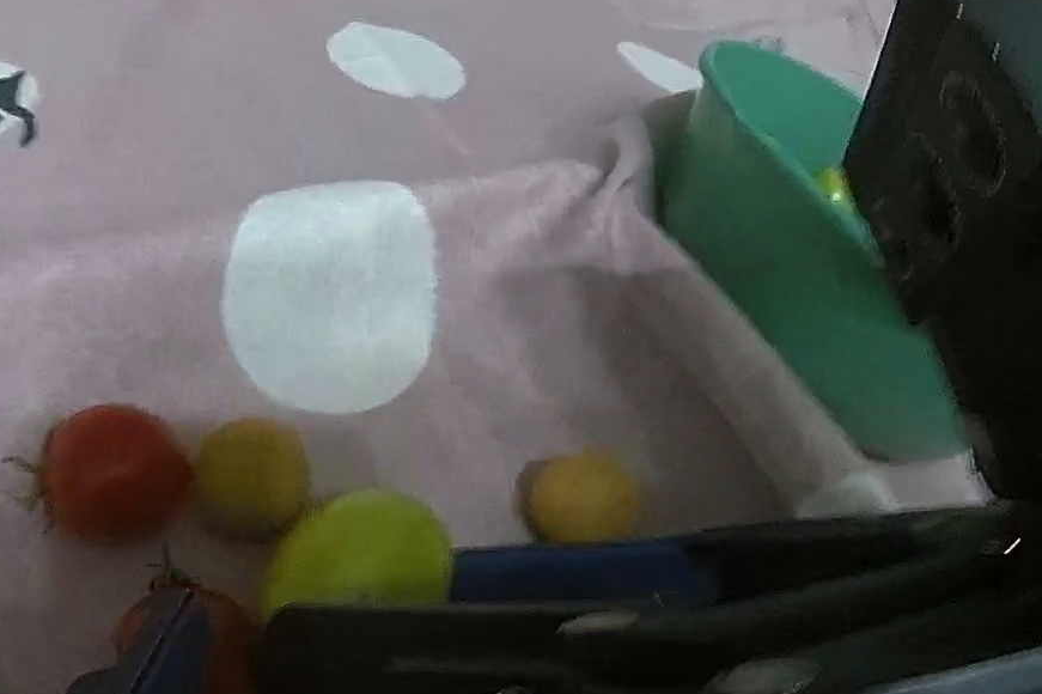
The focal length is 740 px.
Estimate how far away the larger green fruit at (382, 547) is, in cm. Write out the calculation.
Real size ~ 3.5 cm
Opposite edges: (274, 556), (450, 542)
Size in pixels = sqrt((450 - 274)**2 + (556 - 542)**2) = 177 px
Depth = focal length * real size / size in pixels = 740 * 3.5 / 177 = 14.6 cm
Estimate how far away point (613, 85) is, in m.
0.38
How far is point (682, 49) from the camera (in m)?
0.47
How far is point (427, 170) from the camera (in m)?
0.27
